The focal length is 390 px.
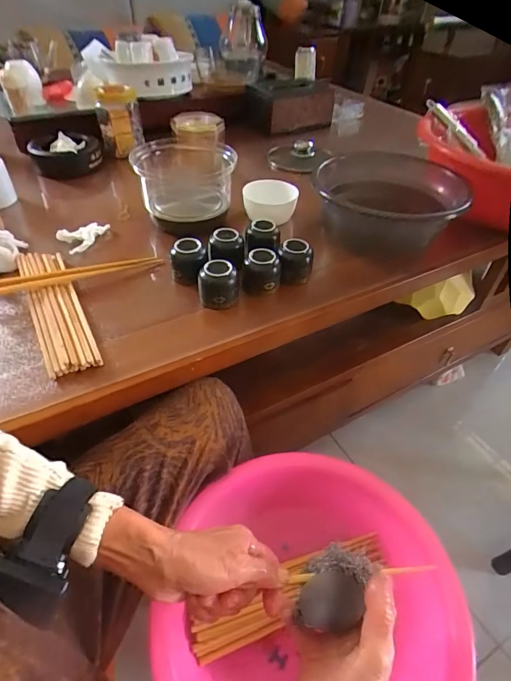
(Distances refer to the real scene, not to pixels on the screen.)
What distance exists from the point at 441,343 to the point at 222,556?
2.443 feet

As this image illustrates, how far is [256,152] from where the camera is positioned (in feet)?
3.37

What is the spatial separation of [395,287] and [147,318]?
14.17 inches

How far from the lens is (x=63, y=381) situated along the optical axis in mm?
425

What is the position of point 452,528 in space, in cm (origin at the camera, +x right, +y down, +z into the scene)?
(40.9, 39.0, 81.0)

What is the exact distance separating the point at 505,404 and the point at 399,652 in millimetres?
828

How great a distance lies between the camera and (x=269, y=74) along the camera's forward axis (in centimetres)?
119.8

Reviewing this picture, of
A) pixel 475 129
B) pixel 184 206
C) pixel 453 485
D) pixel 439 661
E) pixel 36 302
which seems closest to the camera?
pixel 439 661

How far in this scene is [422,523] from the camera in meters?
0.46

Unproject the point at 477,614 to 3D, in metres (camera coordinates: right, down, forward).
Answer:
(0.396, 0.489, 0.697)

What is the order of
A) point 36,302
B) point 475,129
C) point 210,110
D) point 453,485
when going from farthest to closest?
1. point 210,110
2. point 453,485
3. point 475,129
4. point 36,302

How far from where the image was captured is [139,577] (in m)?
0.30

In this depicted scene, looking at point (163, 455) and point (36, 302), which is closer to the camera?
point (163, 455)

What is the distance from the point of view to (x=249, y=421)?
661mm

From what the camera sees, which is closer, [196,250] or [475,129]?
[196,250]

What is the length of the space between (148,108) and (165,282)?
59.3 centimetres

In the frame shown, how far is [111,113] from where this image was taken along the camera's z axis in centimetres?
82.0

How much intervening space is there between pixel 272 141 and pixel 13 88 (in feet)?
1.92

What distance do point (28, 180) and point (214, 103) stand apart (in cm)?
50.3

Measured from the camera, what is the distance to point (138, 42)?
2.939ft

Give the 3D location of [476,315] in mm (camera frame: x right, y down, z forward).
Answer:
(488, -56, 861)

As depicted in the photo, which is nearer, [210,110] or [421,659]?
[421,659]

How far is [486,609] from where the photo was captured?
0.70 m
